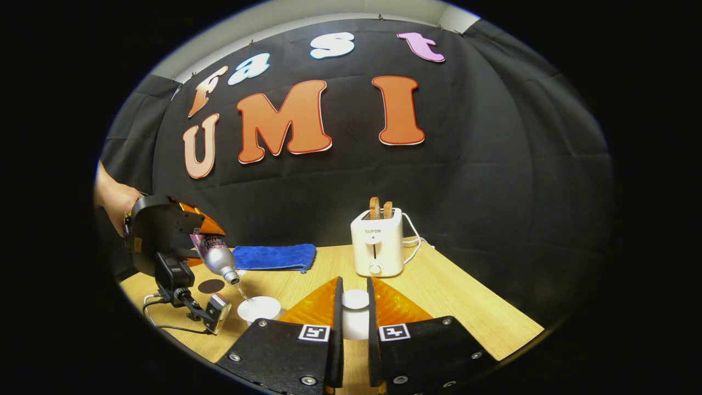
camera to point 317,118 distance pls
Approximately 511 millimeters.
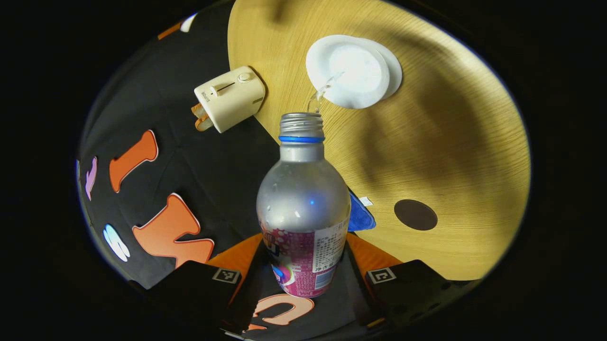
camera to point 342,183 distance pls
Approximately 95 millimeters.
